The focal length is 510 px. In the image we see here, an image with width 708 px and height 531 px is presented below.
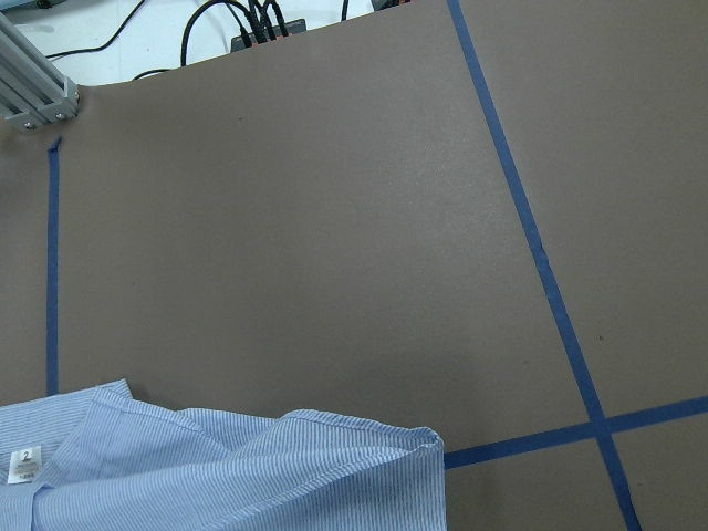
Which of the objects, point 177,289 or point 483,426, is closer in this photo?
point 483,426

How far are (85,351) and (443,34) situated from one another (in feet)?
1.355

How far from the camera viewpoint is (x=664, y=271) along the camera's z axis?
1.203 ft

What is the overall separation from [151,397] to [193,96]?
0.911ft

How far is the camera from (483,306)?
0.378 meters

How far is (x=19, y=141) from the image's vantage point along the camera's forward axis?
0.499 m

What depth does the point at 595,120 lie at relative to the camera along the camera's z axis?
415 mm

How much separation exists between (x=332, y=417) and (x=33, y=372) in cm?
25.9

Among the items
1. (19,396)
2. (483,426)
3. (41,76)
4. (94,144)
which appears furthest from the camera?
(94,144)

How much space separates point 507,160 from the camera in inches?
16.32

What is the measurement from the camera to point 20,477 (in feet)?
1.268

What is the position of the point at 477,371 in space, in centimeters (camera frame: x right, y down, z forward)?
(8.7, 7.6, 36.4)

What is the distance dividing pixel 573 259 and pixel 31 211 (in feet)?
1.545

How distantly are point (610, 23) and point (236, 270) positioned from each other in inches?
15.17

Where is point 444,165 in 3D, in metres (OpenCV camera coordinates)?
(0.073, -0.081, 0.422)

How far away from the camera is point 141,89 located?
0.499 meters

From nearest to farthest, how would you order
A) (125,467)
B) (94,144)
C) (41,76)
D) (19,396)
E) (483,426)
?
(483,426) → (125,467) → (19,396) → (41,76) → (94,144)

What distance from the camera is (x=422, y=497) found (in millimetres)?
325

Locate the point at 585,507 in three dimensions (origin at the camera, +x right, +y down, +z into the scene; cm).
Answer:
(14.7, 15.5, 32.6)

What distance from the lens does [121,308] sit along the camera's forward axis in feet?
1.390

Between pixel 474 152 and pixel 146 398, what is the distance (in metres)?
0.327

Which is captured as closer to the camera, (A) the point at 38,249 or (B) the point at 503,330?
(B) the point at 503,330

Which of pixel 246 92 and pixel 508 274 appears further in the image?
pixel 246 92
